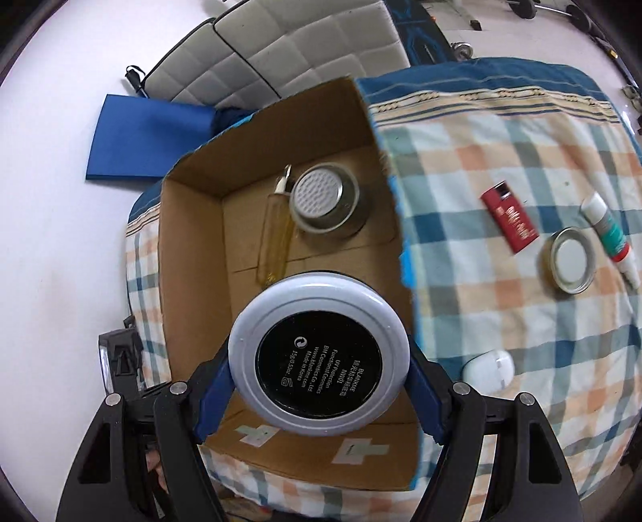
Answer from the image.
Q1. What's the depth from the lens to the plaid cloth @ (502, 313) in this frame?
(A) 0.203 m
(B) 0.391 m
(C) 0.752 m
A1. A

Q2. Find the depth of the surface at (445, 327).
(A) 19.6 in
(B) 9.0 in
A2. B

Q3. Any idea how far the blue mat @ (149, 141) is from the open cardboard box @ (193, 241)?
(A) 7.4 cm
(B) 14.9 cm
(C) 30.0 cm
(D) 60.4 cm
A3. D

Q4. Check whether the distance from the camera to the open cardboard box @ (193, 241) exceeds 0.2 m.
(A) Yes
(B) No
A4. A

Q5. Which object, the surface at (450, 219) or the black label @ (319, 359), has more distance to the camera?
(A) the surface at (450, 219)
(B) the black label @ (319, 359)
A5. A

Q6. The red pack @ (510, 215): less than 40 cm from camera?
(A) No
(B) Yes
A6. B

